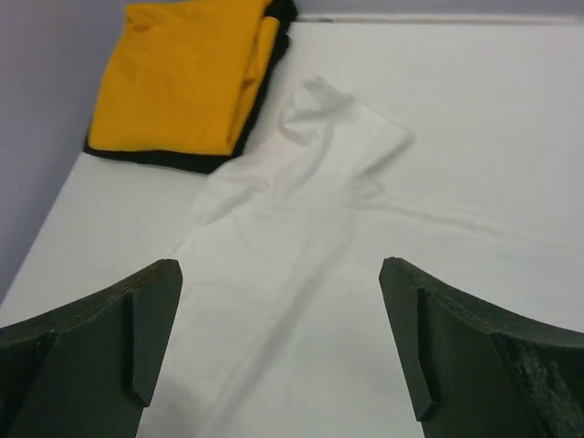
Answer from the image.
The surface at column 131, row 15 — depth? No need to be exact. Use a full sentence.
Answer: The camera sees the surface at column 131, row 15 at a depth of 0.51 m.
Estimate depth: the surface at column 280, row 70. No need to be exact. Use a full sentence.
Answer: Looking through the camera, the surface at column 280, row 70 is about 0.47 m away.
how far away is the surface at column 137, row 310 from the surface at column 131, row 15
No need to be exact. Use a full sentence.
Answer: From the surface at column 131, row 15 to the surface at column 137, row 310 it is 0.55 m.
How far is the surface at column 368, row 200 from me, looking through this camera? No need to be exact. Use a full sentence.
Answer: The photo places the surface at column 368, row 200 at a depth of 0.36 m.
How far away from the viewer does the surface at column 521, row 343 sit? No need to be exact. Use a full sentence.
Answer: The distance between the lens and the surface at column 521, row 343 is 0.06 m.
